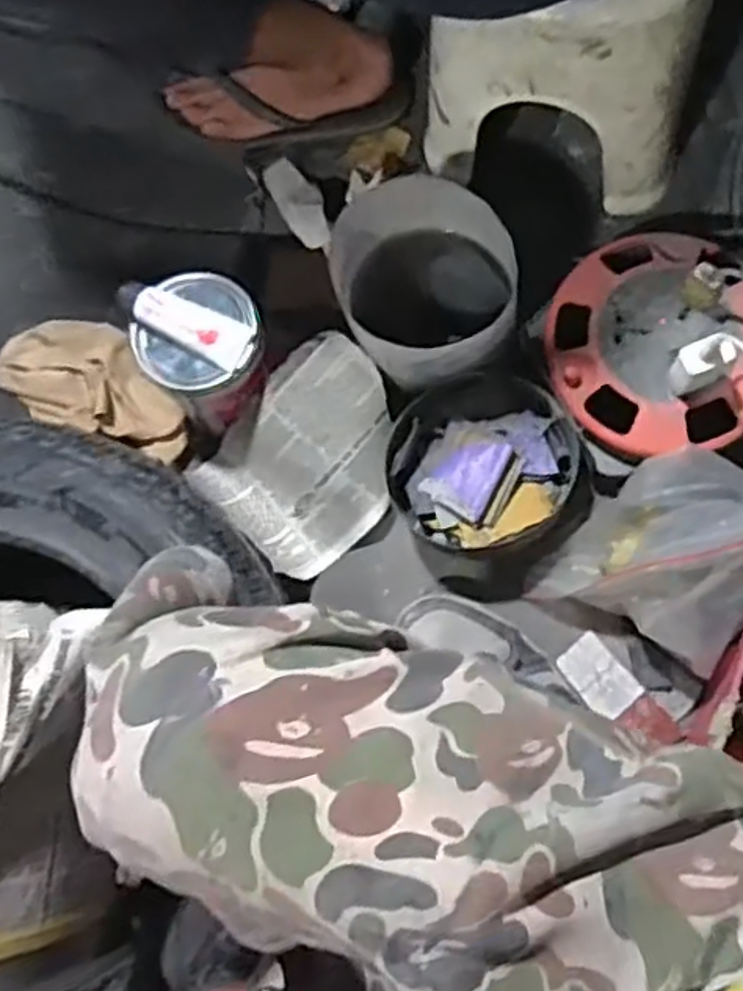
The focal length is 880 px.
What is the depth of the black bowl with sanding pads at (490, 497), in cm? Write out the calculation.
Opposite edges: (417, 396), (521, 588)
True span ≈ 19.0 cm
Span in pixels = √((521 - 417)² + (588 - 396)²) = 218 px
Distance = focal length · true span / span in pixels = 880 · 19.0 / 218 = 76.7 cm
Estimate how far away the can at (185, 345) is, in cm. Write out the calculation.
Opposite edges: (212, 272), (212, 437)
True span ≈ 14.0 cm
Span in pixels = 437 - 272 = 165 px
Distance = focal length · true span / span in pixels = 880 · 14.0 / 165 = 74.7 cm
